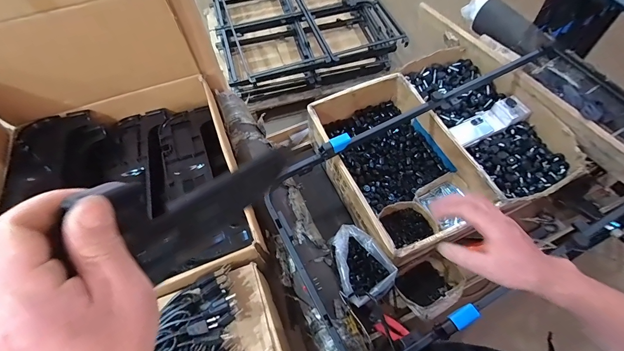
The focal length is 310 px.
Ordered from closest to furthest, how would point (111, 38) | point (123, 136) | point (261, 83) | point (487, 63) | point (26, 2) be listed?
point (26, 2) → point (111, 38) → point (123, 136) → point (487, 63) → point (261, 83)

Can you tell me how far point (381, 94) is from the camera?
3.451 ft

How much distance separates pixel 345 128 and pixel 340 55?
0.915 meters

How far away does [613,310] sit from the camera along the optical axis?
36.8 cm

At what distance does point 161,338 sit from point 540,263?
603mm

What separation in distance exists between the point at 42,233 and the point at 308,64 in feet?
6.051

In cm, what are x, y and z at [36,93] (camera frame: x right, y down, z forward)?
(-70.8, -21.1, 78.7)

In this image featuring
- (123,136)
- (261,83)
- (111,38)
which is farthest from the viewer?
(261,83)

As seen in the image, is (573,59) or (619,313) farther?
(573,59)

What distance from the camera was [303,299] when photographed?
0.685 m

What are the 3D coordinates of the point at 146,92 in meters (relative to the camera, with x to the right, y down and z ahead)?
(-0.498, -0.250, 0.920)

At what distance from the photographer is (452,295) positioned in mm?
765

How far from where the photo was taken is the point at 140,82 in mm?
892

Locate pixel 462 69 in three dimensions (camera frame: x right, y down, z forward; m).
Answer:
(0.547, -0.388, 1.114)

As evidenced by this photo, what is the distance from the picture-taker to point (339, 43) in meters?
2.114

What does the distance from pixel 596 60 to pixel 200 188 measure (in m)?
2.506

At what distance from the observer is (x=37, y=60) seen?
73.7 cm

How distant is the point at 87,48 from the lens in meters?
0.761

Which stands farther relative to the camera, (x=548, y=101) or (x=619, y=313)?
(x=548, y=101)

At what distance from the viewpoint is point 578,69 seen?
0.927 meters

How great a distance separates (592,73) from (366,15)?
5.031ft

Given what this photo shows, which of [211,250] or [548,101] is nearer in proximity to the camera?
[211,250]

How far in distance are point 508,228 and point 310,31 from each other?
6.480 ft
